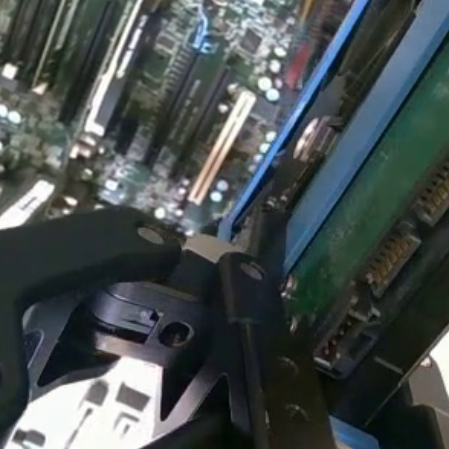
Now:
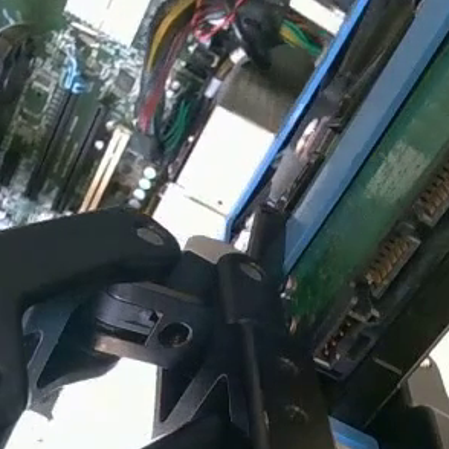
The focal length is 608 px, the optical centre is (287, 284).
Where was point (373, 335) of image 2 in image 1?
moved
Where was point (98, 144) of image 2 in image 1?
[222, 107]
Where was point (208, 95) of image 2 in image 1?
hidden
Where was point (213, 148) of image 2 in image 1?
hidden
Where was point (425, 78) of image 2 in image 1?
on the gripper
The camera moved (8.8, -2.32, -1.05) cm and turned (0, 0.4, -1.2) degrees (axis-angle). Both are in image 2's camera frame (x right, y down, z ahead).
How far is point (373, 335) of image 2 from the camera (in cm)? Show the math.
In image 1: it moved, so can't triangulate
Depth ~ 11.0 cm
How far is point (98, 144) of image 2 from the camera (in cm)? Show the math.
In image 1: (222, 107)
Lens distortion: small
With the camera's turn undone = (222, 107) rotated by (0, -0.4, 1.2) degrees = (221, 105)
Parallax in x = 221 - 98 = 123 px
Pixels from centre = 221 - 287 = -66 px
Depth = (focal length * move right - pixels from centre * move ahead) / parallax = (608 * 8.8 - (-66) * (-1.05)) / 123 = (5350.4 - 69.3) / 123 = 5281.1 / 123 = 42.9 cm
